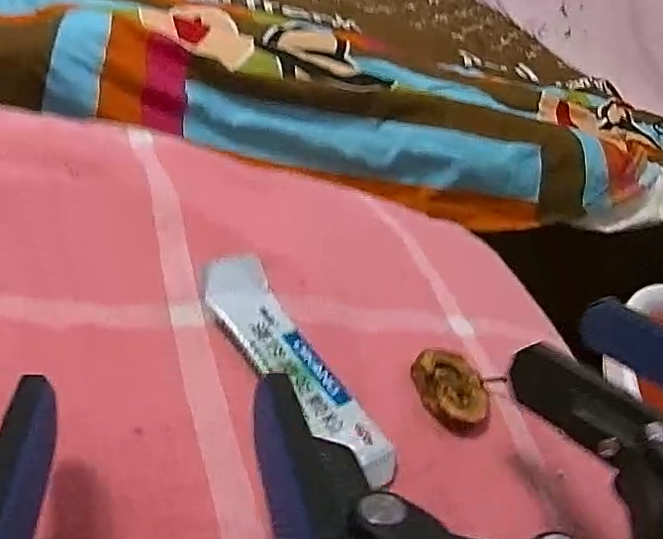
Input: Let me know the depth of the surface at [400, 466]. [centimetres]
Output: around 15.8 centimetres
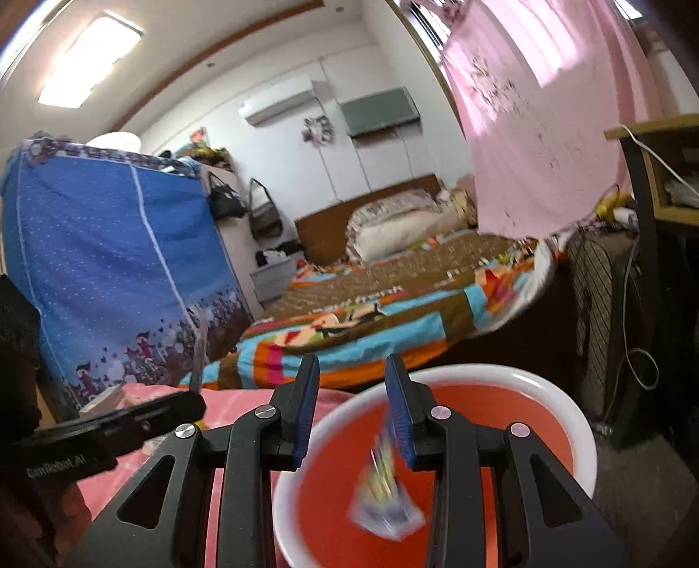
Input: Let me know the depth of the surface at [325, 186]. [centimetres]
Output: around 245.5 centimetres
